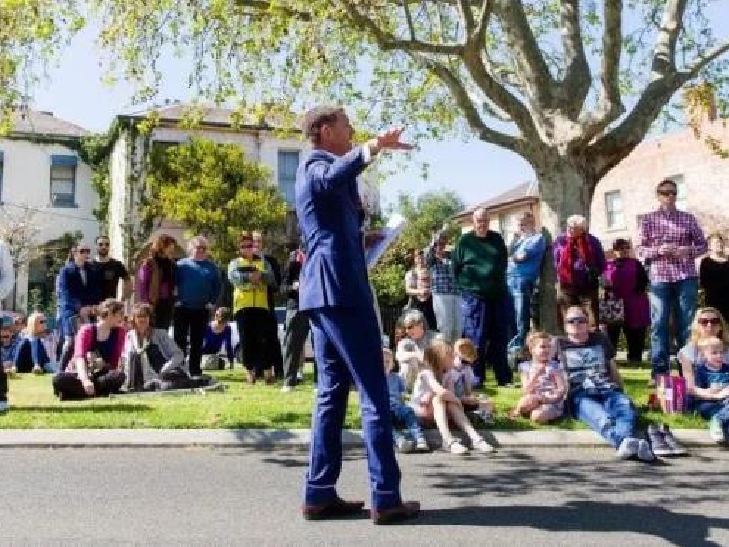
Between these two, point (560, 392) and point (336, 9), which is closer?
point (560, 392)

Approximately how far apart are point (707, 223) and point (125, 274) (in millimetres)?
28299

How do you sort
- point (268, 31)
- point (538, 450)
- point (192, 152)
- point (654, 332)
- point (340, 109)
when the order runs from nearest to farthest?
1. point (340, 109)
2. point (538, 450)
3. point (654, 332)
4. point (268, 31)
5. point (192, 152)

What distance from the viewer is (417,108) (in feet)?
49.2

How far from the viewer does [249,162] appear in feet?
94.2

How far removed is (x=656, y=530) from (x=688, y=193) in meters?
33.4

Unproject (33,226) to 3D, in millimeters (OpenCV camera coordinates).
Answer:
(-12598, -1793, 28507)

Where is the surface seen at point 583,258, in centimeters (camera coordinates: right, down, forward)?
(265, -18, 947)

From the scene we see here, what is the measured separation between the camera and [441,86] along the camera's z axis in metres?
15.0

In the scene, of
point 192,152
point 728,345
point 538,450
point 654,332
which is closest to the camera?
point 538,450

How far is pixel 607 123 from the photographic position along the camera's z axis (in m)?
9.89

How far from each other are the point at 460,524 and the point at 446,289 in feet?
19.7

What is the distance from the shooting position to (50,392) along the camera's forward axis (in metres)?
8.44

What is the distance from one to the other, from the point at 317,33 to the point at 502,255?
11.5ft

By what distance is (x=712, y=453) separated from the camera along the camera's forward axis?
231 inches

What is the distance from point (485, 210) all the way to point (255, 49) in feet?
13.2

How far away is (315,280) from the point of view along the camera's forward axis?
3.81 meters

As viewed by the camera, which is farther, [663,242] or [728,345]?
[663,242]

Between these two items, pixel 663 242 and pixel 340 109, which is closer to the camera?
pixel 340 109

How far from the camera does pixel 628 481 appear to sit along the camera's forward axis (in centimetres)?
489

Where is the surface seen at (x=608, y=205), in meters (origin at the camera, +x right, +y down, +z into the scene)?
(11.90, -3.31, 38.19)

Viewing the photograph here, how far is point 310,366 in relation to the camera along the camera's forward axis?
41.3 ft

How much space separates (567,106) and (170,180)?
69.2 feet
